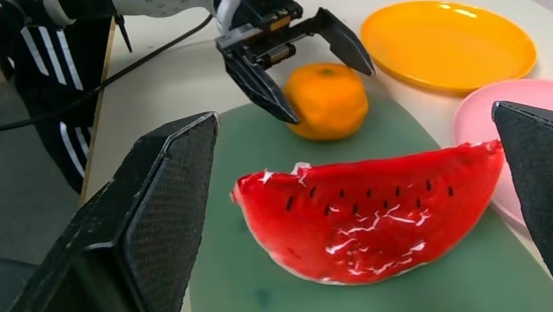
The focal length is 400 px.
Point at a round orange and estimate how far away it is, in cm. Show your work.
Pixel: (325, 93)
Endpoints: (326, 64), (326, 139)
Size in pixels = 139 - 64 = 75 px
Physical size ≈ 6.0 cm
Depth = focal length × physical size / size in pixels = 400 × 6.0 / 75 = 32.0 cm
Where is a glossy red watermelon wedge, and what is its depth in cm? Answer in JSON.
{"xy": [361, 222], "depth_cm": 22.2}
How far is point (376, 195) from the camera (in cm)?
21.9
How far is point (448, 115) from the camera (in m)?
0.375
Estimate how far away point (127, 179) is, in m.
0.065
